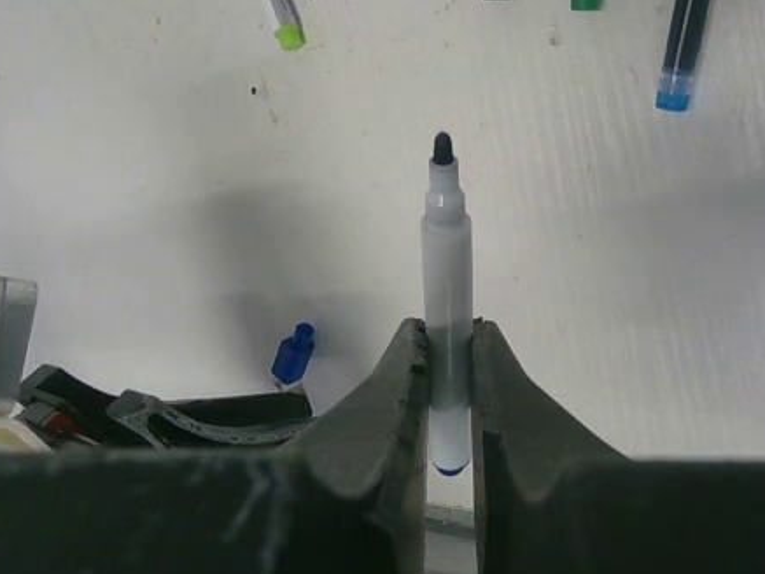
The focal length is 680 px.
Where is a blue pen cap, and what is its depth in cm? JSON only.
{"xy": [294, 352], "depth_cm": 33.0}
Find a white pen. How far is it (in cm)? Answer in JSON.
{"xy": [447, 226], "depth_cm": 11.8}
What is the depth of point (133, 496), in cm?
3.3
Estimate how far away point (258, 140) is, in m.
0.32
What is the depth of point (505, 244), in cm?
25.6
